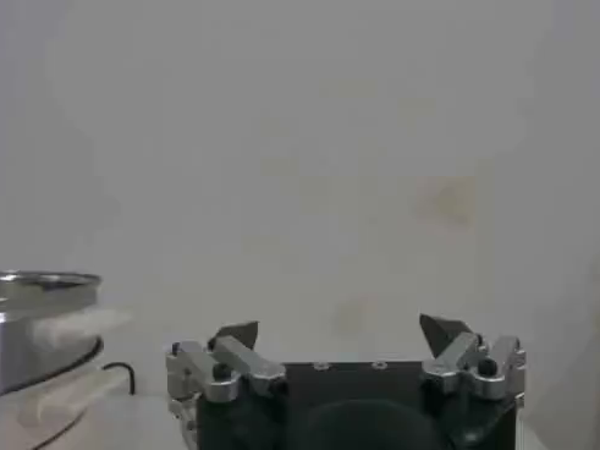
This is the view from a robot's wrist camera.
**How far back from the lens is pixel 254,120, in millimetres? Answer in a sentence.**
In camera coordinates, pixel 254,120 has a depth of 644 mm.

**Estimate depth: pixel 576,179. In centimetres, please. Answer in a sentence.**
Pixel 576,179 lies at roughly 55.6 cm from the camera.

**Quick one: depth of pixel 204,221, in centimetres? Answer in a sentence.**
The camera sees pixel 204,221 at a depth of 65.6 cm.

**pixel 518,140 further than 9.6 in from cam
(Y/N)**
Y

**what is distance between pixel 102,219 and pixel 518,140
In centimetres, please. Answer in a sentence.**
distance from pixel 102,219 to pixel 518,140 is roughly 67.7 cm

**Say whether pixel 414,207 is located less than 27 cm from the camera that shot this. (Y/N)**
N

